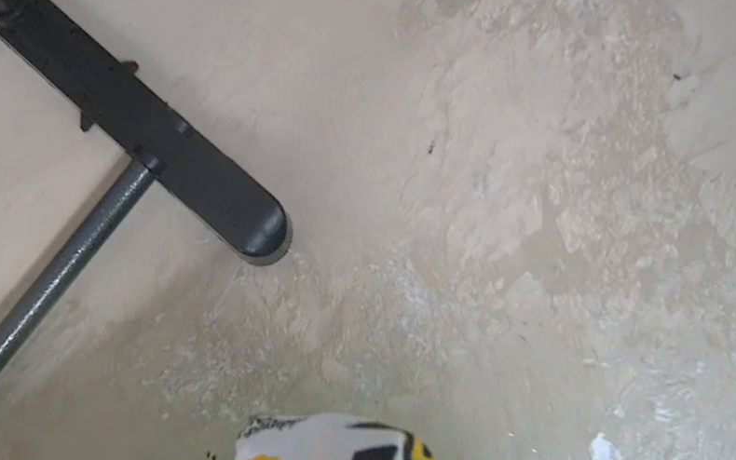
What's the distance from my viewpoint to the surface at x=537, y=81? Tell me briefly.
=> Estimated at 11.8 inches.
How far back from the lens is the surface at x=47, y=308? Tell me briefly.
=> Somewhere near 10.2 inches.
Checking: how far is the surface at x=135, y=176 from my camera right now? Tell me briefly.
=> 10.6 inches, roughly.
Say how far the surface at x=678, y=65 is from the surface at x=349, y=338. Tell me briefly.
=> approx 7.1 inches
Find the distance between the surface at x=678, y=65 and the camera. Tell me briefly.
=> Close to 12.0 inches.
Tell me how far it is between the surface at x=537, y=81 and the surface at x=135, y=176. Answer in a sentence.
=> It's about 7.2 inches.
